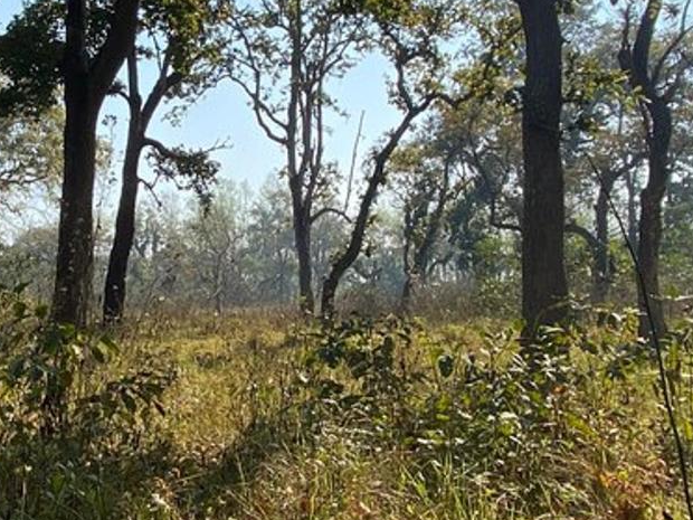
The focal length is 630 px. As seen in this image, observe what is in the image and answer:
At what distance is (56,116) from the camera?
1828cm

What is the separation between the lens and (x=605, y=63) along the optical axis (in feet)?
86.5

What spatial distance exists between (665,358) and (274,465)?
2.25 metres

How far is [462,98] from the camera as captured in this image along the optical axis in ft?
40.0

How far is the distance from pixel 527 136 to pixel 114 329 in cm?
433

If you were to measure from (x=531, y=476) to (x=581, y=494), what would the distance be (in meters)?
0.21

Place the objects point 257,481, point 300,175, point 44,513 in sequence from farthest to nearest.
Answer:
point 300,175
point 257,481
point 44,513

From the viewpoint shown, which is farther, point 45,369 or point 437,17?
point 437,17

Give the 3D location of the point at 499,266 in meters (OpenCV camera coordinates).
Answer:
(5.04, 0.19, 22.27)

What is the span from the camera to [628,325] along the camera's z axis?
3.61 meters

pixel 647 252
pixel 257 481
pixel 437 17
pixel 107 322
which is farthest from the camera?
pixel 437 17

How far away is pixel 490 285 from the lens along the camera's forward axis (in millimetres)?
15615

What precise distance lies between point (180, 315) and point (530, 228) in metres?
6.52

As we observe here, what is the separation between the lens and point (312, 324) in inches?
253

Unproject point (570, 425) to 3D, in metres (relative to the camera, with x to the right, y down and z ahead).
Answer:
(1.00, 0.75, 3.08)

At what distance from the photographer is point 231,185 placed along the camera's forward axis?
188ft

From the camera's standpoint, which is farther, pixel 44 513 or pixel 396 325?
pixel 396 325

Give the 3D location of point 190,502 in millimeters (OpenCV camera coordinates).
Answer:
(-717, 1097, 2822)

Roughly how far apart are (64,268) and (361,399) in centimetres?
350

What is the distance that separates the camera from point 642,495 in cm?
288

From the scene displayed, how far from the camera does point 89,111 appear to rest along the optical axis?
646 centimetres

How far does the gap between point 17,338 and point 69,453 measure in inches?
24.4

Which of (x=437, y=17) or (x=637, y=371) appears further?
(x=437, y=17)
